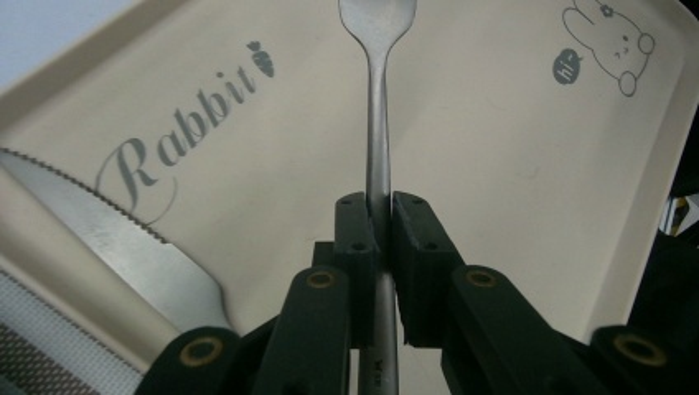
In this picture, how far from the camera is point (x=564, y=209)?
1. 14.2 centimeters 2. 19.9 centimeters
2.
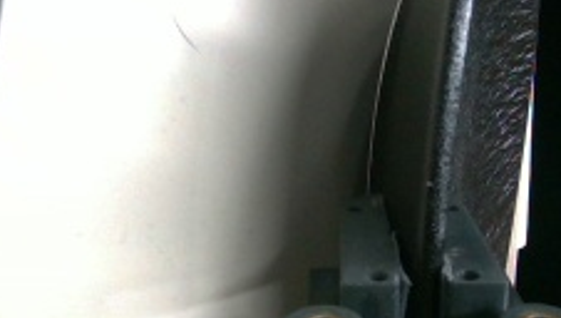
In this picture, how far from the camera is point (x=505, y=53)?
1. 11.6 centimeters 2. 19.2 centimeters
2.
